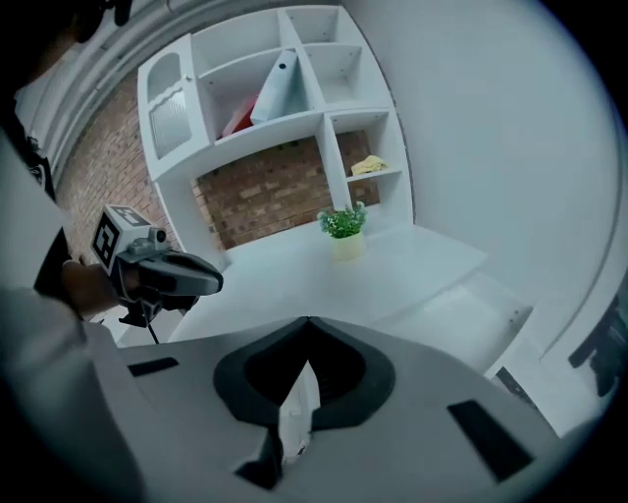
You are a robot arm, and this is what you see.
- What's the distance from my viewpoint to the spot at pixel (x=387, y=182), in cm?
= 64.5
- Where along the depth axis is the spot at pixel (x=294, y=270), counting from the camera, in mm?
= 531
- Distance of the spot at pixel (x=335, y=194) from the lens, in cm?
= 65.3
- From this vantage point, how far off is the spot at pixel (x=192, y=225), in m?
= 0.591
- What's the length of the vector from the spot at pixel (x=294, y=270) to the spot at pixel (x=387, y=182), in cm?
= 59.7
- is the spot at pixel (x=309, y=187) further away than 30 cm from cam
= Yes.
